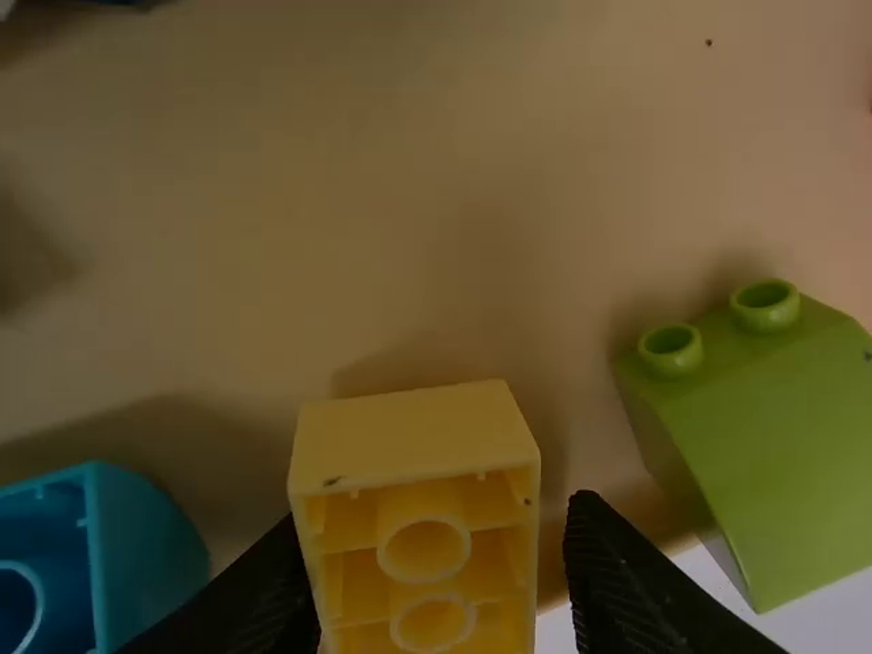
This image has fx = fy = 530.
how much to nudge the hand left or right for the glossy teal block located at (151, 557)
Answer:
4.1cm to the left.
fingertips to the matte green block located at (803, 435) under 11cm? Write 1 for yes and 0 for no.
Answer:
1
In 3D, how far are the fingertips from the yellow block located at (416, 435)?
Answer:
3.0cm.
